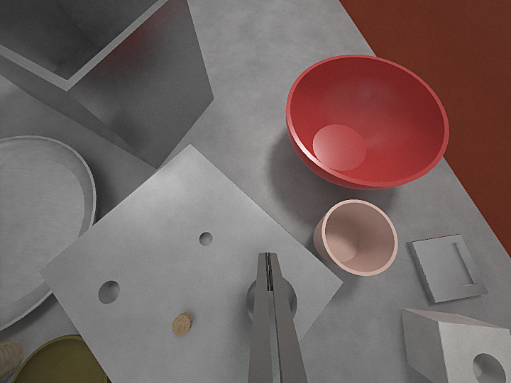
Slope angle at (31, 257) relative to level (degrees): 0
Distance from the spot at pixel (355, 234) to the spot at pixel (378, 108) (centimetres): 18.2
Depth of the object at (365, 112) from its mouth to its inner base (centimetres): 7.4
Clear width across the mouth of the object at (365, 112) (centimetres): 17.0
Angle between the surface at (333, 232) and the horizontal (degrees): 0
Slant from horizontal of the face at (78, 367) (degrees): 0
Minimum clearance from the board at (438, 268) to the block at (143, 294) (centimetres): 11.6
